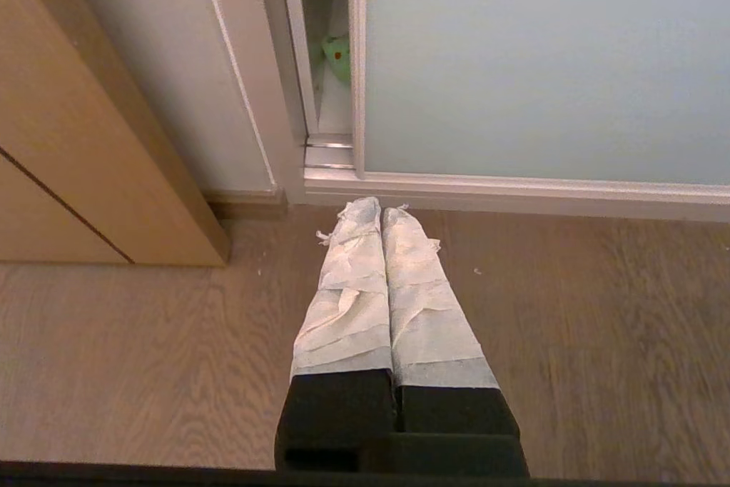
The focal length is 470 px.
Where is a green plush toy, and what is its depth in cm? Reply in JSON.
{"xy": [336, 45], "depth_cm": 77.1}
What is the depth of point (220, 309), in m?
0.746
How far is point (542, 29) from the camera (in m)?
0.480
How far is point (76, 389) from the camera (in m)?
0.700
